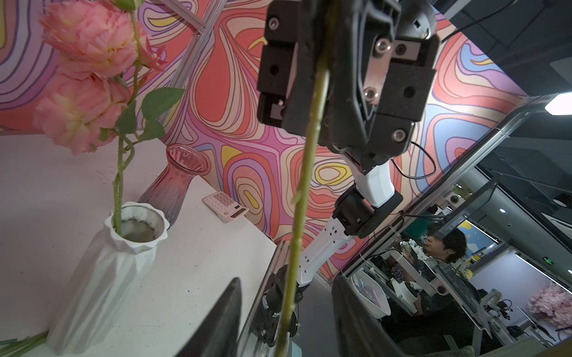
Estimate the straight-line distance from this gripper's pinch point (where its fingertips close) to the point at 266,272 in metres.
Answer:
0.649

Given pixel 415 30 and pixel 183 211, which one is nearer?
pixel 415 30

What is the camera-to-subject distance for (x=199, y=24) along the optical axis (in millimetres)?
716

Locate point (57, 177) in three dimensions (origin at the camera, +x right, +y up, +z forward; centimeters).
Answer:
(-54.3, -0.4, 47.0)

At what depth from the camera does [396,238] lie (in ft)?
2.569

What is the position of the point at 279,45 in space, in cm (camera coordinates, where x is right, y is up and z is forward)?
(-0.5, 7.5, 12.3)

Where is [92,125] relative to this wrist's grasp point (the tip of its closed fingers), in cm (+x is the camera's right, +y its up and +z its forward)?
(-16.7, 9.0, 7.7)

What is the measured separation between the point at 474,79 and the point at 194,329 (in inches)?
40.18

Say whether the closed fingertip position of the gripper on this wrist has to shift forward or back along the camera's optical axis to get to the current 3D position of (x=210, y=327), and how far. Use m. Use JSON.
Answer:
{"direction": "back", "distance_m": 0.027}

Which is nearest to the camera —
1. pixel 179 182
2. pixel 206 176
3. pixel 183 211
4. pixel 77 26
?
pixel 77 26

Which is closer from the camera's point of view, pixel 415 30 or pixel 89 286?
pixel 415 30

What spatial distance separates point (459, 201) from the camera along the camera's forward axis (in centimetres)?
67.7

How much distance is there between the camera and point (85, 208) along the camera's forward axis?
0.461m

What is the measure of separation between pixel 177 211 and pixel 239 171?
357 millimetres

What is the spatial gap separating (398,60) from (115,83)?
223 millimetres

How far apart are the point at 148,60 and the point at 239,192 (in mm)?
725

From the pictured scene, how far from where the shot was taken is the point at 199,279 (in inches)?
20.26

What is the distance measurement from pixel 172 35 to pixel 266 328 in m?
0.916

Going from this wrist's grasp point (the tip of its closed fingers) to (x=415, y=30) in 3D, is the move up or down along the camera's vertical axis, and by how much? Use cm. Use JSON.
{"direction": "up", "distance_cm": 16.1}

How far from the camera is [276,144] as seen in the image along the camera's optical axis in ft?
2.639

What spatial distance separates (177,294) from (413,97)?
1.830 ft

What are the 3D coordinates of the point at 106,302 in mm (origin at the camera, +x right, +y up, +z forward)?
(-241, -158, 264)

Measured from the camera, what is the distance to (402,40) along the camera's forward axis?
0.375 ft

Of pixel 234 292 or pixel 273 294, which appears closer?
pixel 234 292

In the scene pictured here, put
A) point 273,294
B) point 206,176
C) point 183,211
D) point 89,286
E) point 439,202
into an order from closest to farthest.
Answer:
point 89,286, point 273,294, point 183,211, point 439,202, point 206,176

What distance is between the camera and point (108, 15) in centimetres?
15.8

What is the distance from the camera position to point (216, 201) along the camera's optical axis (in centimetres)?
75.8
